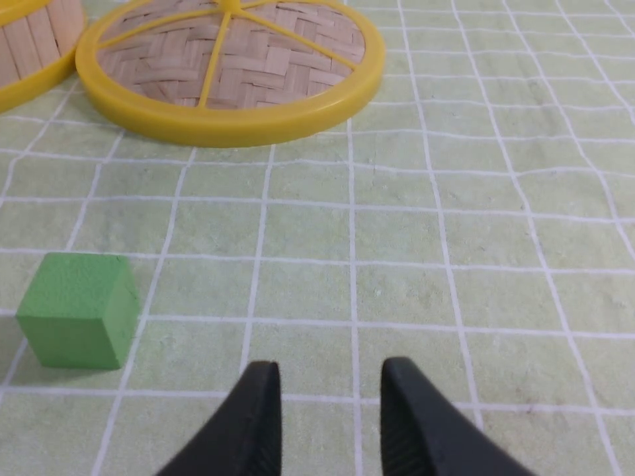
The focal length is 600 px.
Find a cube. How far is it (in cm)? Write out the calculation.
Pixel: (77, 311)
Edge pixels: (18, 308), (139, 313)
Size in pixels = √((139 - 18)² + (313 - 308)²) = 121 px
Physical size ≈ 5.1 cm
Distance from the camera = focal length × physical size / size in pixels = 600 × 5.1 / 121 = 25.3 cm
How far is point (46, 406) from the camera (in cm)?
24.1
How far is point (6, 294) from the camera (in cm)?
28.2
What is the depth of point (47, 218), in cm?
32.1
